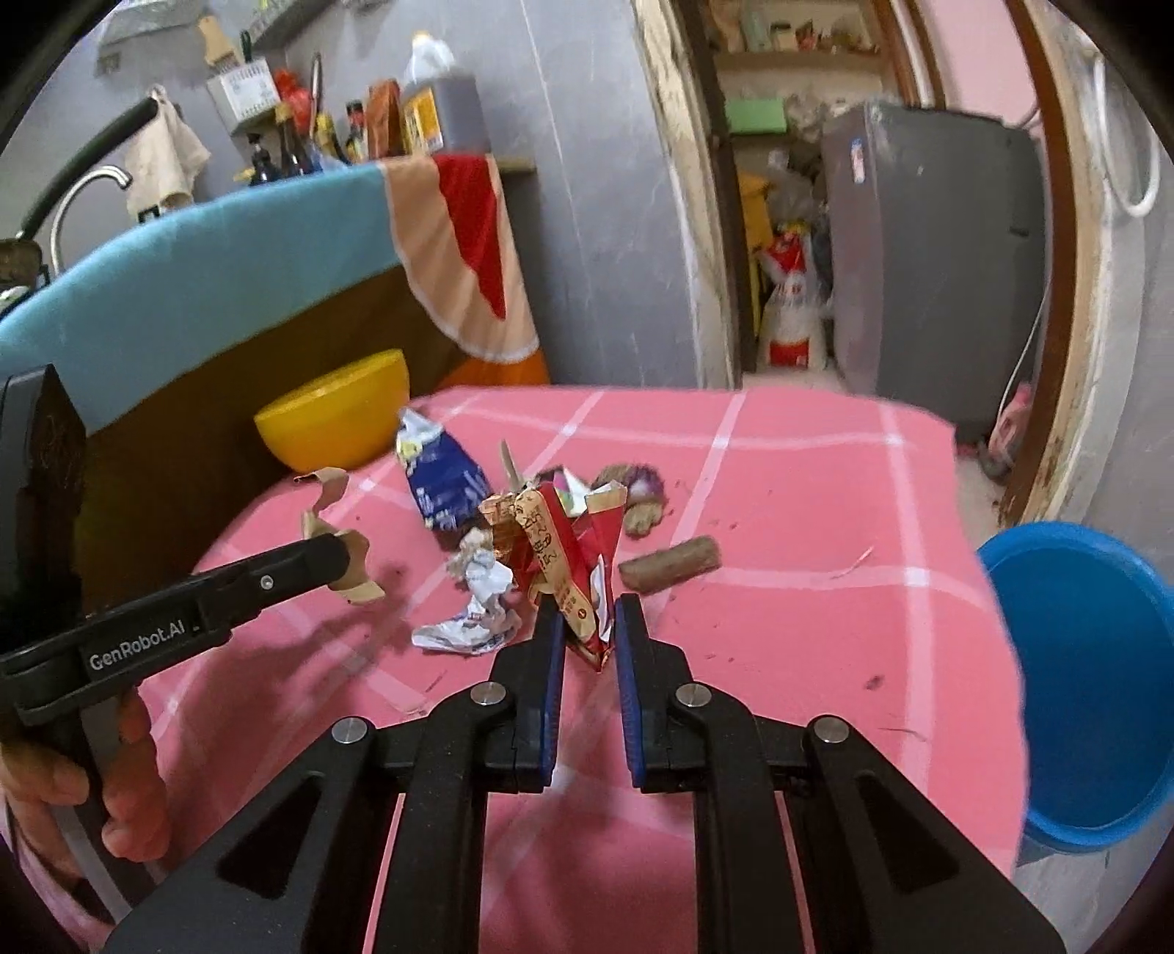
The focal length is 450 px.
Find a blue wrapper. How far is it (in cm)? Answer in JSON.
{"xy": [446, 481], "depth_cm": 24.2}
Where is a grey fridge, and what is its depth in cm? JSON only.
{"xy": [902, 286], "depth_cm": 69.1}
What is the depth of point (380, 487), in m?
0.270
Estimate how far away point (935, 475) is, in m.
0.177
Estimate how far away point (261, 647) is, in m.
0.172
